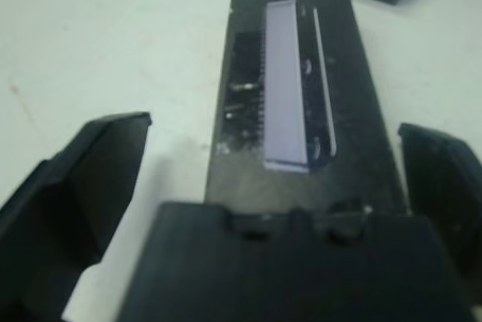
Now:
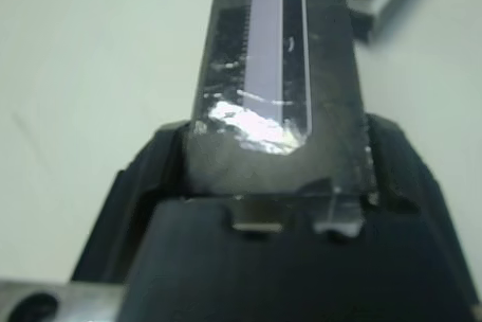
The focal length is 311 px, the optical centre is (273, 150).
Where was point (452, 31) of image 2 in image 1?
out of view
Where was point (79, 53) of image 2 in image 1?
[84, 21]
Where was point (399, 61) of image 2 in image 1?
[428, 19]
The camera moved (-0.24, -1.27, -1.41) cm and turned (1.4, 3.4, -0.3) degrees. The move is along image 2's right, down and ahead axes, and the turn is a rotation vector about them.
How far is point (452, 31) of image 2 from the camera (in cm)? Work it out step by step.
In image 1: out of view, so can't triangulate
Depth ≈ 21.0 cm
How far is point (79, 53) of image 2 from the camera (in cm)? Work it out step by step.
In image 1: (84, 21)
Lens distortion: small
Without the rotation = (84, 21) rotated by (-1.4, -3.4, 0.3) degrees = (61, 24)
Parallax in y = 24 - 53 = -29 px
Pixels from centre = 24 - 150 = -126 px
Depth = (focal length · move down - pixels from centre · move ahead) / parallax = (311 · (-1.27) - (-126) · (-1.41)) / (-29) = (-394.97 - 177.66) / (-29) = -572.63 / (-29) = 19.7 cm
